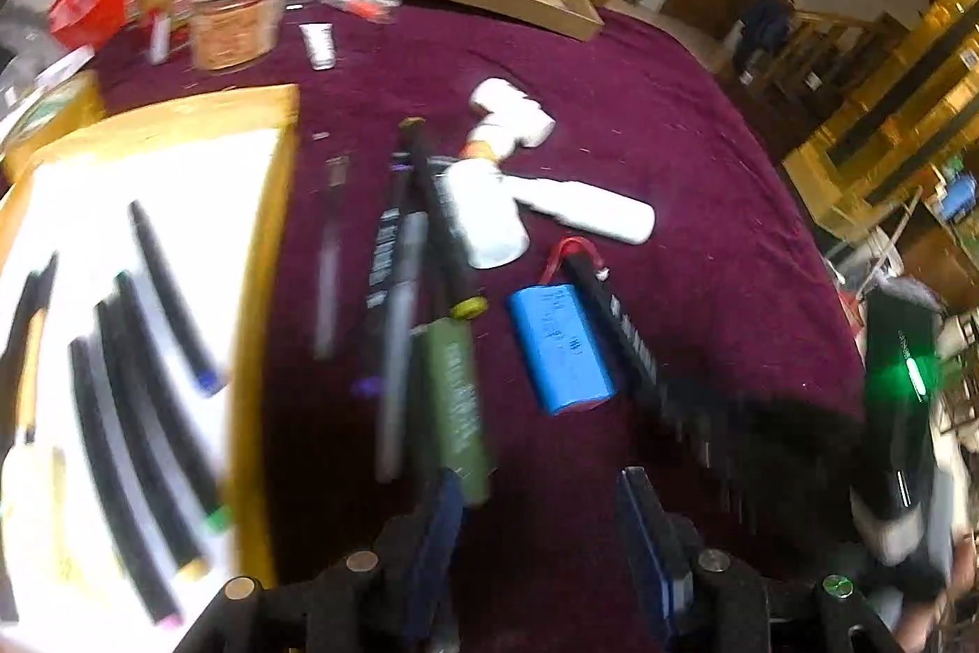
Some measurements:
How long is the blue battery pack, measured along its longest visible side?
Roughly 67mm
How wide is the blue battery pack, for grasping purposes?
Roughly 37mm
